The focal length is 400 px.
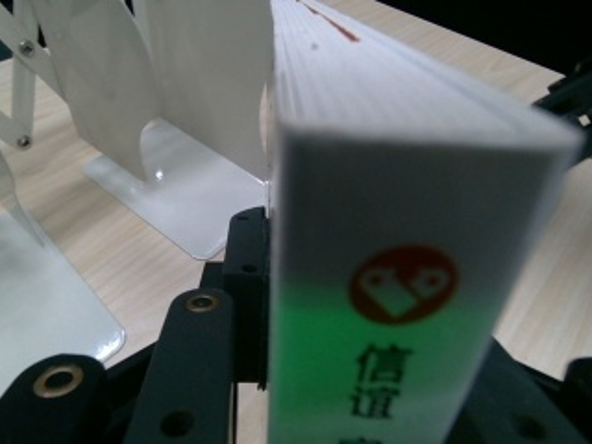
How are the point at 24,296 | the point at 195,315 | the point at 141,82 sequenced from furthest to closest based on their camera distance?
the point at 24,296
the point at 141,82
the point at 195,315

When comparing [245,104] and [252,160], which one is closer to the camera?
[245,104]

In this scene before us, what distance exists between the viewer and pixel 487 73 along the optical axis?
0.46 m

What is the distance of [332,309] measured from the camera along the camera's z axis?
0.05 m

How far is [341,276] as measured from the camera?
0.150 ft

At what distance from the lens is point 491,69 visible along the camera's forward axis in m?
0.46

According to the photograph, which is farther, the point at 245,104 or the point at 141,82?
the point at 245,104

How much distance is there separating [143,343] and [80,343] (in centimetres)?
3.4

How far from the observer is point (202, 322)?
0.232 feet

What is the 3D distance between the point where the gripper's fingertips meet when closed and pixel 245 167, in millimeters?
206

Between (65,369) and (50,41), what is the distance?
0.24 meters

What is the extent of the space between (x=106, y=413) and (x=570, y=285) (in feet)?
0.99

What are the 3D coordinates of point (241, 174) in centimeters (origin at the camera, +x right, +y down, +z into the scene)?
(-4.3, -3.6, 30.8)

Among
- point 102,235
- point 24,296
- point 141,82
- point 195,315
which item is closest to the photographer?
point 195,315

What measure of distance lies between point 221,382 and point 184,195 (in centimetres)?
24.6

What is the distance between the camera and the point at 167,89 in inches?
12.46

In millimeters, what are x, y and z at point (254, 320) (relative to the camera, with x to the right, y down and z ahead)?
(-9, 21, 85)

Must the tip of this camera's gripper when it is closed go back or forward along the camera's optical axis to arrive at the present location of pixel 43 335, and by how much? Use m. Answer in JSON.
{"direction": "forward", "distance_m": 0.096}

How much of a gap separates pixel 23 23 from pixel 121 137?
0.09 meters

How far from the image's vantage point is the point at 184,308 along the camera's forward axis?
7.5 centimetres

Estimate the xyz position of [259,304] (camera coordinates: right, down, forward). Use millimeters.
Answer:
(-8, 18, 85)

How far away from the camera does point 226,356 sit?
0.06 m

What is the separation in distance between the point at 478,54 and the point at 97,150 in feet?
1.42

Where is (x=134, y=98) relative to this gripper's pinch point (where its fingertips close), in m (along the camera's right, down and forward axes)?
(-0.089, -0.075, 0.098)

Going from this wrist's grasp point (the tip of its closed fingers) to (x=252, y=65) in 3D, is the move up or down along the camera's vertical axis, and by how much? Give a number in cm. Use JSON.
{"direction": "up", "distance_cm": 10.5}

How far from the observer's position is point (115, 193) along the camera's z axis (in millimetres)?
283

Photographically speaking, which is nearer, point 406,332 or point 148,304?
point 406,332
